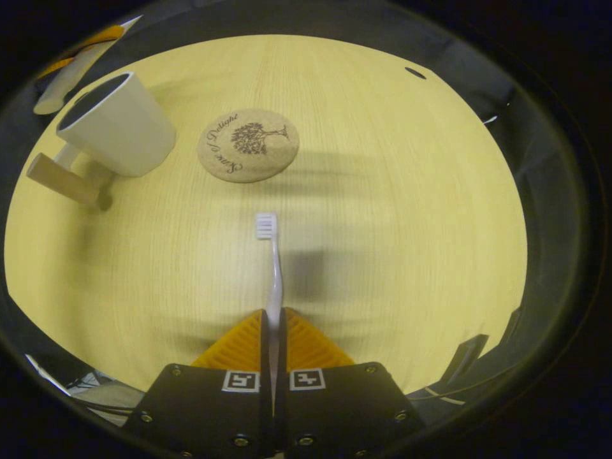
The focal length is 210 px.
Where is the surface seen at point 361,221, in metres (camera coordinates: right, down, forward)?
(0.045, -0.008, 0.166)

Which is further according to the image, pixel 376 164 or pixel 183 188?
pixel 376 164

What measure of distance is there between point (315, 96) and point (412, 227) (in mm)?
192

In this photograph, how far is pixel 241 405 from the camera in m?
0.045

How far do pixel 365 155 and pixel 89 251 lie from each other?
0.300 meters

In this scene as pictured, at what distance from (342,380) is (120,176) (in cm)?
26.5

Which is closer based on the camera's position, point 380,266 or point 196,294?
point 196,294

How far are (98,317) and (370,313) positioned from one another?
0.262 meters

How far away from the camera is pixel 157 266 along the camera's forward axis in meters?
0.137

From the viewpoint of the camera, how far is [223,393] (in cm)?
4.9

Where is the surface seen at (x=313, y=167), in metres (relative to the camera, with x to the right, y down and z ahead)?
(0.008, -0.060, 0.173)

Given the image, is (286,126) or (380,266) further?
(286,126)

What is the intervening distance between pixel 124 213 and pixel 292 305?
0.593 feet

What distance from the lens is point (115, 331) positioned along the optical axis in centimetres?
11.3

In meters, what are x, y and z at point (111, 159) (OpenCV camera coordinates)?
(-0.149, -0.073, 0.105)

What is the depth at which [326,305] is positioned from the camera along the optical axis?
0.484 ft

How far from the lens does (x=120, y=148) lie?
10.2cm

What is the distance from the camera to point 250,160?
0.166m

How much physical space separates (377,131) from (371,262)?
0.503ft

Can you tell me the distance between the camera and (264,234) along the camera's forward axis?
15.2 centimetres

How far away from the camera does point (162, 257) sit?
139 millimetres
